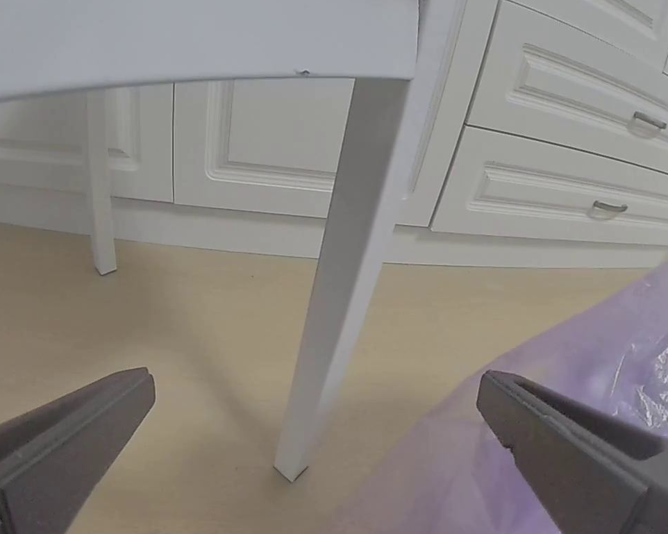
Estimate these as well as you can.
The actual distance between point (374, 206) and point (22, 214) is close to 61.4cm.
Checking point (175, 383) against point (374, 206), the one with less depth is point (374, 206).
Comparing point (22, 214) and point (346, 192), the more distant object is point (22, 214).
